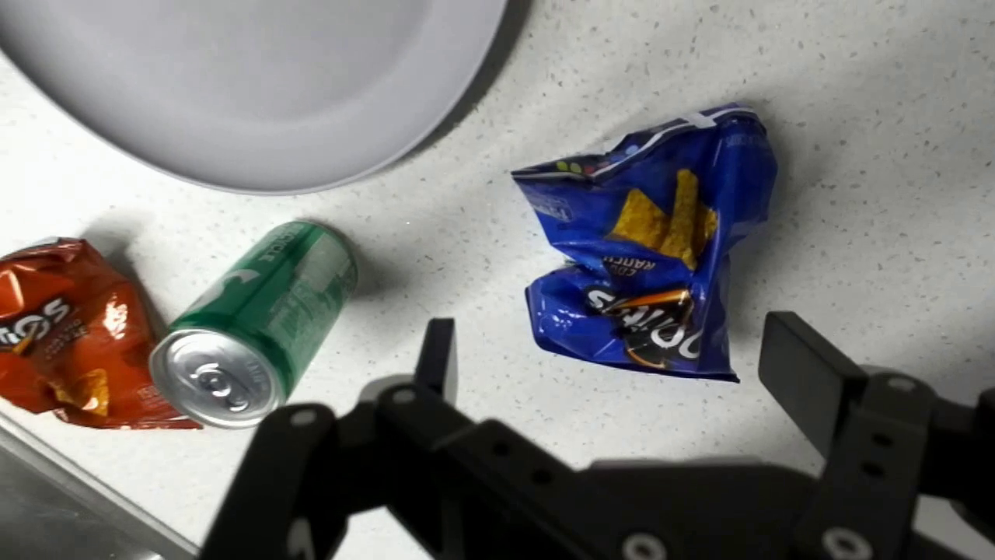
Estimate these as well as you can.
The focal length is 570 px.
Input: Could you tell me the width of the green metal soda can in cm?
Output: 5.4 cm
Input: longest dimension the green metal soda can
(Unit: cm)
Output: 11.0 cm
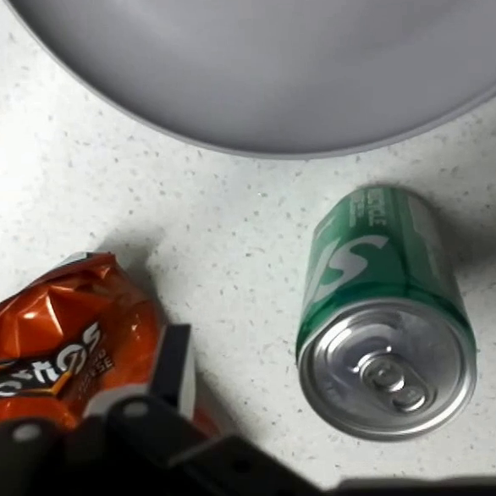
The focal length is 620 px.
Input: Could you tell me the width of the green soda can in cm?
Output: 5.3 cm
